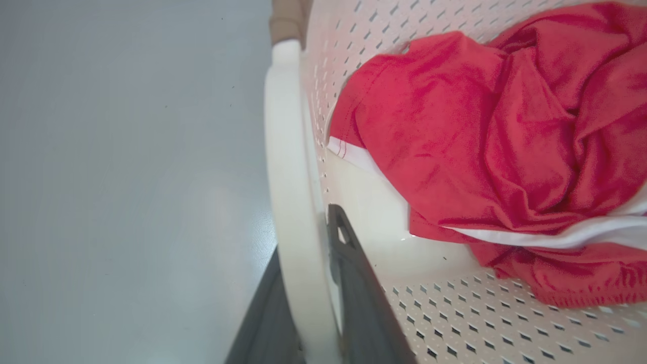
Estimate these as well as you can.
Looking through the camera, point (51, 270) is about 8 in away.
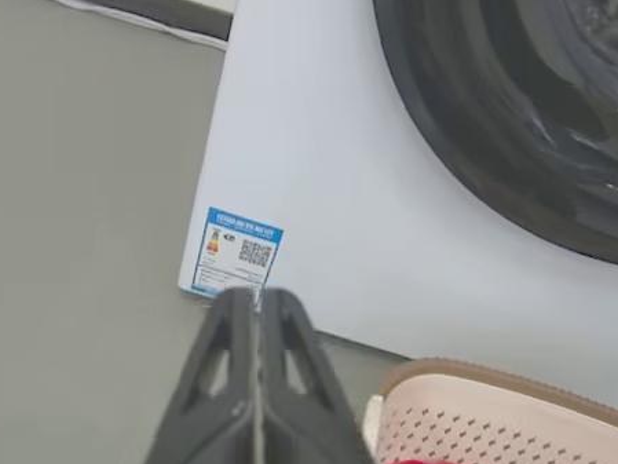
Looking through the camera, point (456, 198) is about 23 in away.
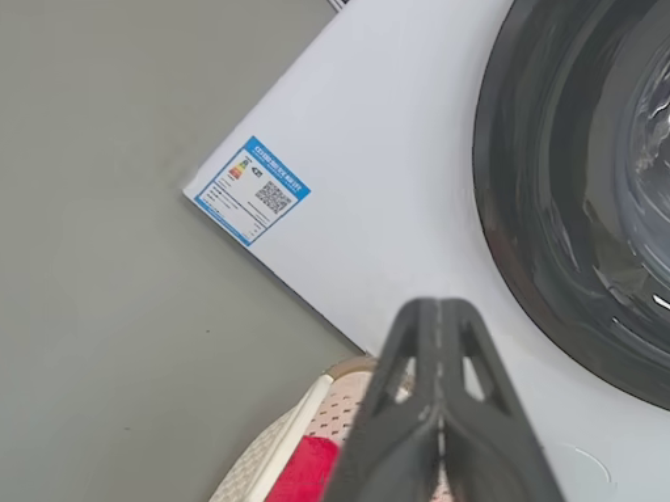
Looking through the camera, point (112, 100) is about 29 in away.
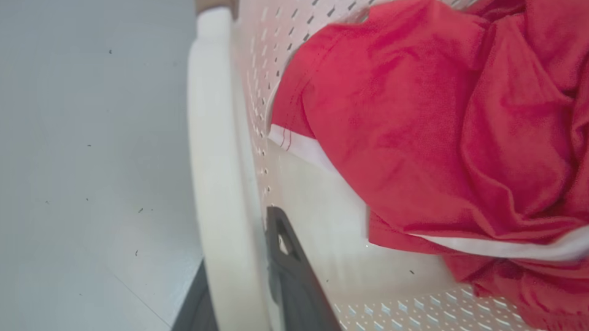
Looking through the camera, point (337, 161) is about 8 in away.
